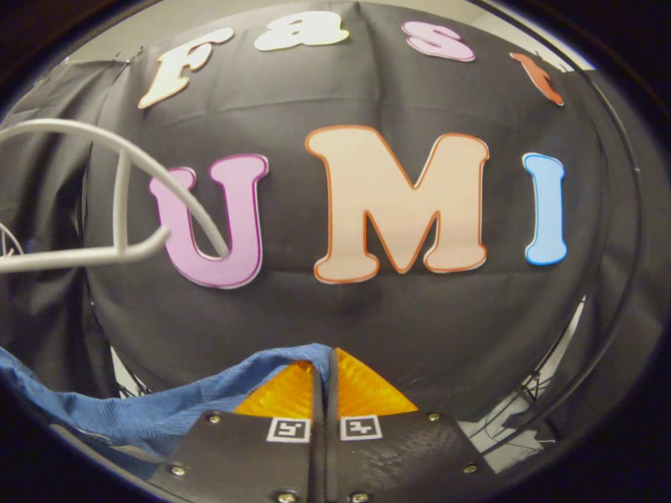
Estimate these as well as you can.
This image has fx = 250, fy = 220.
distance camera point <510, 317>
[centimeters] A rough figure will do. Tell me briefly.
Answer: In camera coordinates, point <510, 317> has a depth of 44 cm.
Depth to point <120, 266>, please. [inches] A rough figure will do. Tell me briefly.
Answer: Point <120, 266> is at a depth of 17 in.
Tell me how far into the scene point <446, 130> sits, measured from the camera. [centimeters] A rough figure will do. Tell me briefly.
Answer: Point <446, 130> has a depth from the camera of 36 cm.
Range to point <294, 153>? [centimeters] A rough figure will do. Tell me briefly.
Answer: Point <294, 153> lies at roughly 38 cm from the camera.
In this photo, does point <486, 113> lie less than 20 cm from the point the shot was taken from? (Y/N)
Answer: N
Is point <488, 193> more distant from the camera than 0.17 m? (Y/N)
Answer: Y
